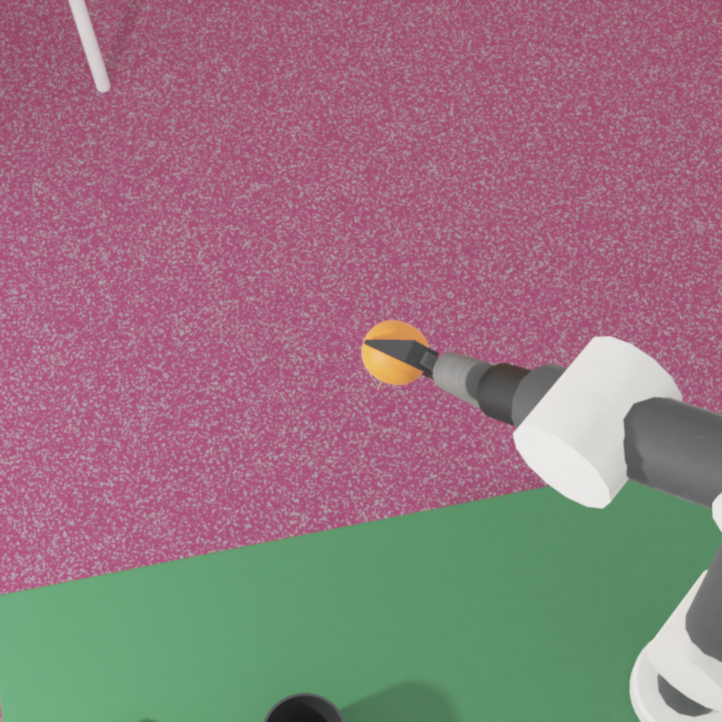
The surface at (689, 665) is at a depth of 4.6 ft.
Comparing how far the surface at (515, 184) and the surface at (597, 706) are from the camera, the farther is the surface at (515, 184).
The camera sees the surface at (668, 713) at a depth of 5.1 ft.
From the lens, the surface at (676, 368) is about 8.8 ft away.
